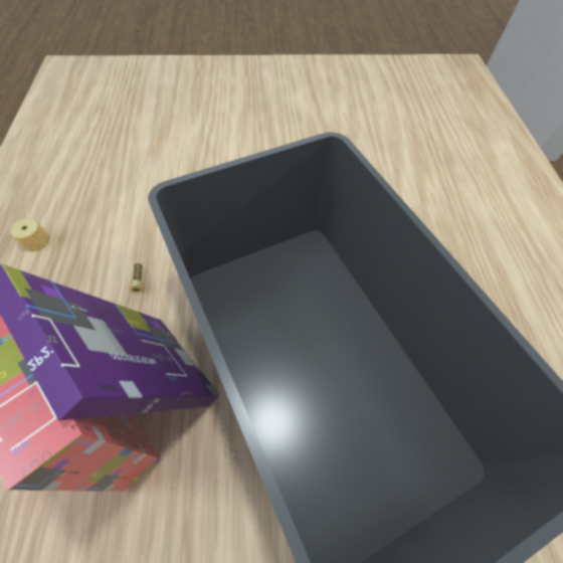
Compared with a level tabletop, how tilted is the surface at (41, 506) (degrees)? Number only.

0

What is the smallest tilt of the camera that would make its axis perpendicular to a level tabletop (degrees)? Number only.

31

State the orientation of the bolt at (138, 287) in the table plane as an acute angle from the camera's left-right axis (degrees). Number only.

82

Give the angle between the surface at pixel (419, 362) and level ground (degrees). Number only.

89

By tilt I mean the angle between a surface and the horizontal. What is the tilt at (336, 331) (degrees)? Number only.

0

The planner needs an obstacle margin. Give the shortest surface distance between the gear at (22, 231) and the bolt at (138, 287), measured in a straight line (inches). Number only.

4

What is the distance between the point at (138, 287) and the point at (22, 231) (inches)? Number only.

5

